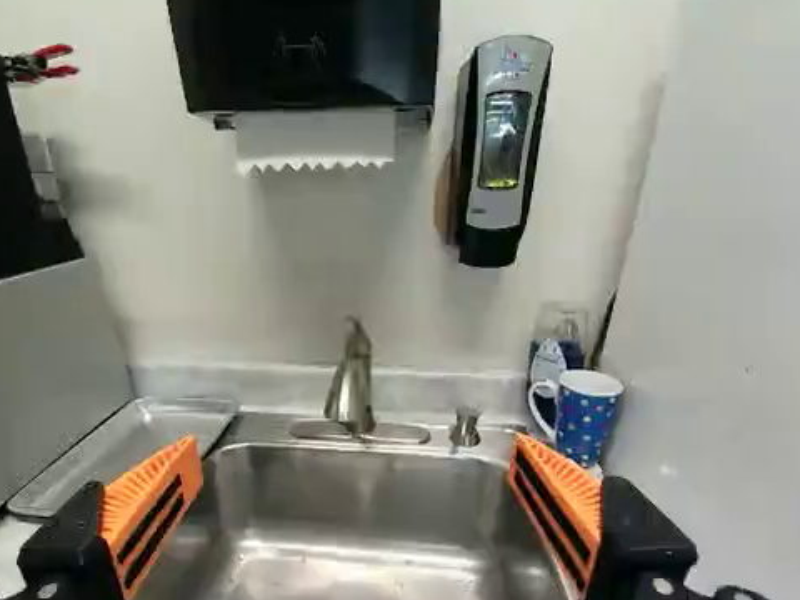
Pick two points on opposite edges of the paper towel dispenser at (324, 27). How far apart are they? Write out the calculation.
Real size ~ 28.8 cm
Edge pixels: (172, 27), (437, 27)
Apparent size = 437 - 172 = 265 px
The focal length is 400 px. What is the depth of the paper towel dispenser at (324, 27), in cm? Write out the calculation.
Depth = focal length * real size / apparent size = 400 * 28.8 / 265 = 43.5 cm
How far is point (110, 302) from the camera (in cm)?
81.9
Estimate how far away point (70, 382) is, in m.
0.668
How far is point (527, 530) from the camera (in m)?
0.561
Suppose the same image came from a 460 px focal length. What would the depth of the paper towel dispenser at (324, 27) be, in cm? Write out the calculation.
Depth = focal length * real size / apparent size = 460 * 28.8 / 265 = 50.0 cm
